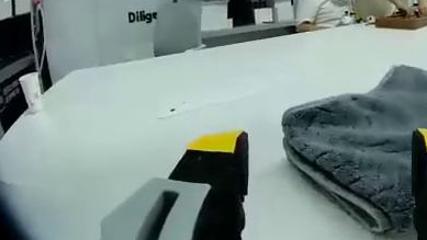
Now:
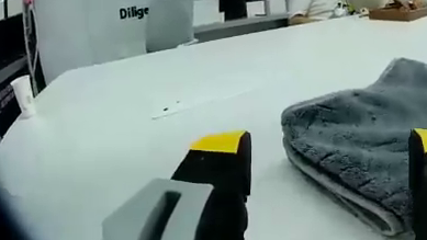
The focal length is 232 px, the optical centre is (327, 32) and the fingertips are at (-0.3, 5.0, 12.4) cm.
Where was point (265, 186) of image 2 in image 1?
[264, 184]
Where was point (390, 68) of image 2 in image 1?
[389, 74]
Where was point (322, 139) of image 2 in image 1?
[318, 139]
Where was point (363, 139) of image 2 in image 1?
[358, 140]
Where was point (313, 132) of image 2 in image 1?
[311, 133]
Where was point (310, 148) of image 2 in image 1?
[307, 147]
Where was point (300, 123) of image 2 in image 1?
[299, 124]
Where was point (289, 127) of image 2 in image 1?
[288, 128]
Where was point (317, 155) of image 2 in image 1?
[313, 153]
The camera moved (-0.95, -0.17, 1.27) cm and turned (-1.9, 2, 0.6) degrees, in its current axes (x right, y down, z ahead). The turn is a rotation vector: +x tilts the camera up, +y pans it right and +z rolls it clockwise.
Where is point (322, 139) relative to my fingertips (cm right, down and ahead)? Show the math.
Match in image 1: (318, 139)
Lens distortion: small
With the camera's turn undone = (318, 139) rotated by (1.9, -2, -0.6) degrees = (311, 130)
Disparity in x = 311 - 322 = -11 px
Pixels from centre = 311 - 327 = -16 px
Depth = (focal length * move right - pixels from centre * move ahead) / disparity = (232 * (-0.95) - (-16) * 1.27) / (-11) = (-220.4 - (-20.32)) / (-11) = -200.08 / (-11) = 18.2 cm
Right of the camera ≈ -0.5 cm
Down from the camera ≈ 9.2 cm
Offset = (right, down, depth) - fingertips = (-0.5, 9.2, 18.2) - (-0.3, 5.0, 12.4) = (-0.2, 4.2, 5.8) cm
Between the fingers? no
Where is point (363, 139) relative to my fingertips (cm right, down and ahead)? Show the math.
Match in image 1: (358, 140)
Lens distortion: large, but it has little effect on this depth
With the camera's turn undone = (358, 140) rotated by (1.9, -2, -0.6) degrees = (350, 130)
Disparity in x = 350 - 363 = -13 px
Pixels from centre = 350 - 327 = 23 px
Depth = (focal length * move right - pixels from centre * move ahead) / disparity = (232 * (-0.95) - 23 * 1.27) / (-13) = (-220.4 - 29.21) / (-13) = -249.61 / (-13) = 19.2 cm
Right of the camera ≈ 3.3 cm
Down from the camera ≈ 9.8 cm
Offset = (right, down, depth) - fingertips = (3.3, 9.8, 19.2) - (-0.3, 5.0, 12.4) = (3.6, 4.8, 6.8) cm
Between the fingers? no
